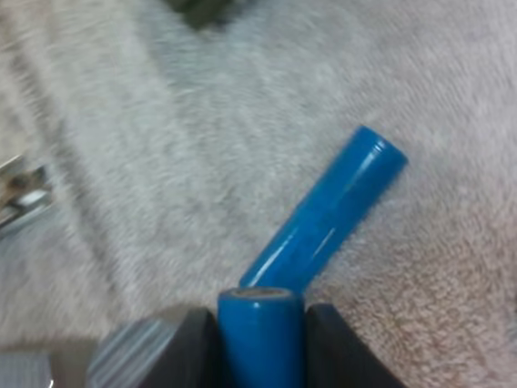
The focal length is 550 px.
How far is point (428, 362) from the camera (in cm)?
16.0
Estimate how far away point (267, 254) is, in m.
0.170
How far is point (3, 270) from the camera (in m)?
0.212
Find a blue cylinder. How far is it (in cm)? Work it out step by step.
Location: (370, 162)
Opposite edges: (300, 202), (345, 237)
Apparent span = √((345 - 300)² + (237 - 202)²) = 57 px
Real span ≈ 1.7 cm
Depth = focal length · real span / apparent span = 550 · 1.7 / 57 = 16.4 cm
